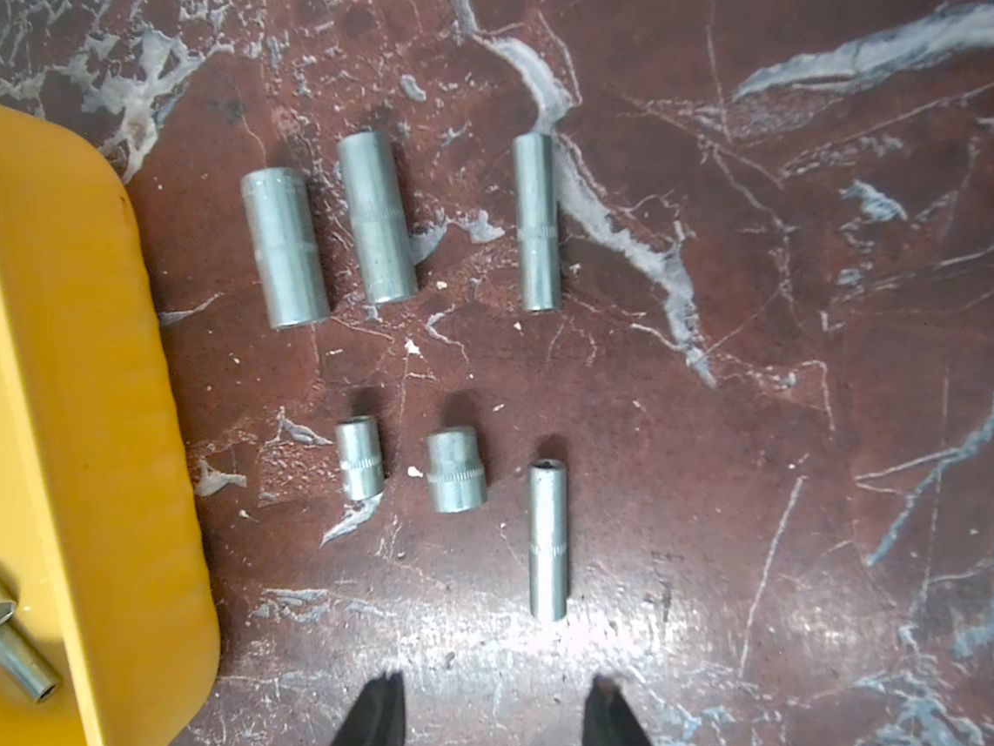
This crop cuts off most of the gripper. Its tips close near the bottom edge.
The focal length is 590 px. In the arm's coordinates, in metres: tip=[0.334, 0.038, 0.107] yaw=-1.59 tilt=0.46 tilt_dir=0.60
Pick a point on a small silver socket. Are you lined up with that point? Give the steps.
Small silver socket: pixel (276, 195)
Where the gripper would land: (572, 523)
Error right in the picture ≈ -0.093 m
Error up in the picture ≈ 0.094 m
Picture right, in the arm's axes = (cos(yaw), sin(yaw)) = (cos(-1.59), sin(-1.59)) = (-0.019, -1.000)
Picture up, in the arm's axes = (-sin(yaw), cos(yaw)) = (1.000, -0.019)
Move = error right * picture right + error up * picture up = -0.093 * (-0.019, -1.000) + 0.094 * (1.000, -0.019) = (0.096, 0.091) m
Target = tip + move = (0.334, 0.038) + (0.096, 0.091) = (0.430, 0.129) m
Distance to move = sqrt(0.096^2 + 0.091^2) = 0.132 m
Lined up (within 0.02 m)? 0.132 >= 0.02, so no
